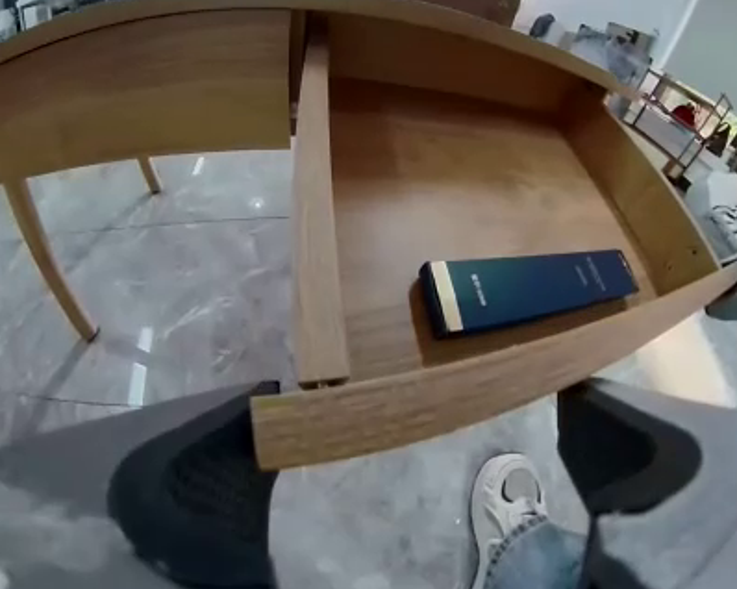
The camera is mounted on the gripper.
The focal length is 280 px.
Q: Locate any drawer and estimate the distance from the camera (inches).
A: (447,162), 8.1 inches
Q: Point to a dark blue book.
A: (530,291)
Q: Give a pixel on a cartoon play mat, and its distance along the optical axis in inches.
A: I don't see the cartoon play mat anywhere in the frame.
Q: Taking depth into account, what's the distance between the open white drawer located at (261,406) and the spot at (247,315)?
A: I don't see the open white drawer anywhere in the frame.
